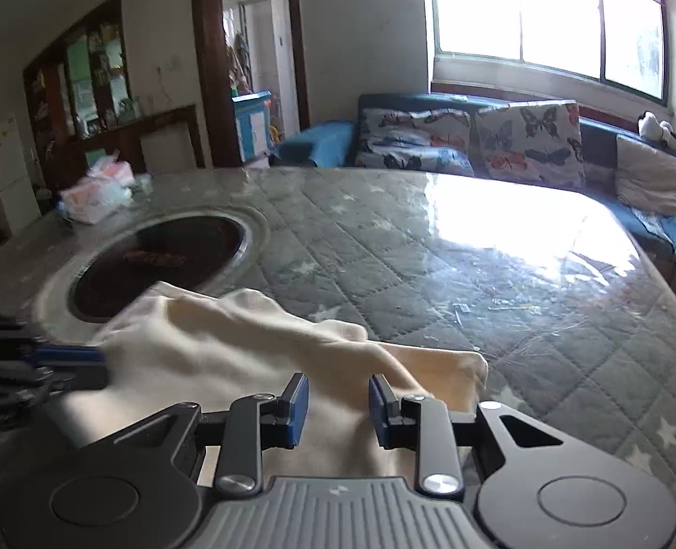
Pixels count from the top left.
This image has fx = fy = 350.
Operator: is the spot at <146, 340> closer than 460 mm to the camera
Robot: Yes.
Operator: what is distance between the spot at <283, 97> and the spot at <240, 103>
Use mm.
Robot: 1418 mm.
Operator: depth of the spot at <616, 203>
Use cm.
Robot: 134.4 cm.
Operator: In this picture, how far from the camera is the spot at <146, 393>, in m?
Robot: 0.173 m.
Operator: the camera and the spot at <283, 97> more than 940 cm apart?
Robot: No.
